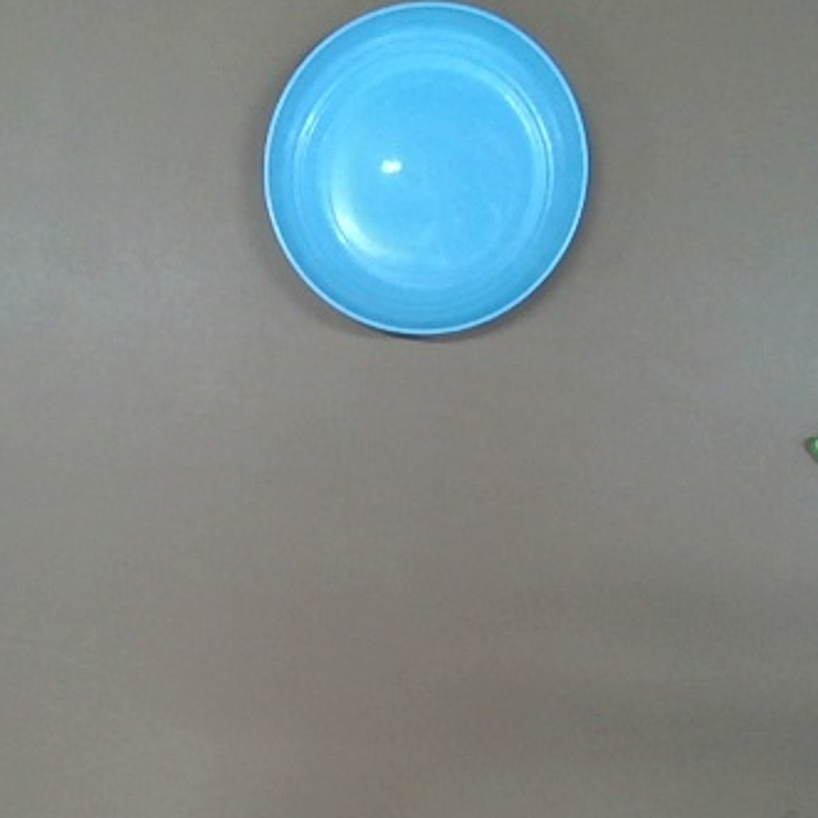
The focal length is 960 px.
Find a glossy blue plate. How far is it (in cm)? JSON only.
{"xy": [428, 161], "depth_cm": 60.7}
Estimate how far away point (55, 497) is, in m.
0.65
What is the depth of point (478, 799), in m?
0.67
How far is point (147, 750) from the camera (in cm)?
67.1
